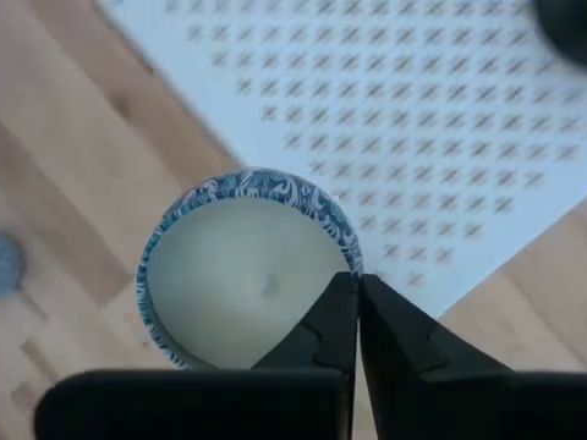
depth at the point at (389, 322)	7.3 centimetres
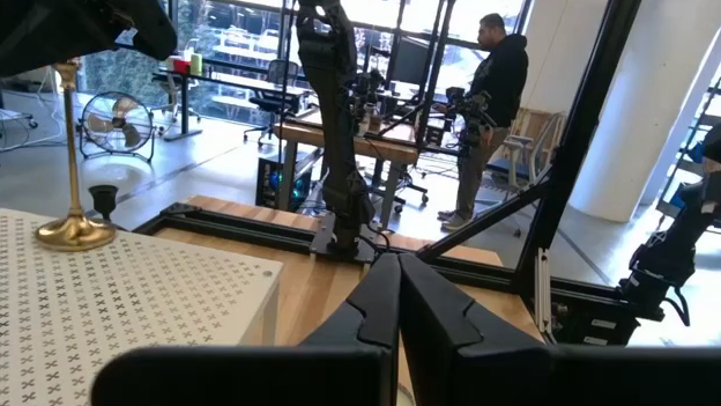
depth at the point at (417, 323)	7.9 centimetres
